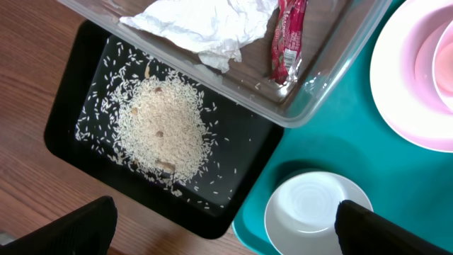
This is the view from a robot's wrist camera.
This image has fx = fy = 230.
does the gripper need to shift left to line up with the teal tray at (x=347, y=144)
No.
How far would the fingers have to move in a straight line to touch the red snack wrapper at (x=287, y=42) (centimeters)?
Close to 19.9 cm.
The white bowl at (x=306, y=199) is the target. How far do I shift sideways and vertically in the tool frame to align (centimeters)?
In the end effector's frame, pointing the fingers straight at the white bowl at (x=306, y=199) calls for a shift of 10.3 cm to the right and 14.9 cm down.
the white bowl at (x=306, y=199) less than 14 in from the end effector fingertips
Yes.
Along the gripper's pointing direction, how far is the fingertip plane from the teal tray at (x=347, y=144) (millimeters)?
181 mm or so.
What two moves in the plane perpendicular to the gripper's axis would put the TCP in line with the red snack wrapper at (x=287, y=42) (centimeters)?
The gripper should go 6.1 cm to the right and 4.5 cm up.
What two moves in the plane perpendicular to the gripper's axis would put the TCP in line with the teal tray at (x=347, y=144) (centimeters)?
In the gripper's frame, pointing the fingers straight at the teal tray at (x=347, y=144) calls for a shift of 15.0 cm to the right and 7.6 cm down.
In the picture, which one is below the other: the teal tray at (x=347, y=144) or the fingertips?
In the picture, the fingertips are below the teal tray at (x=347, y=144).
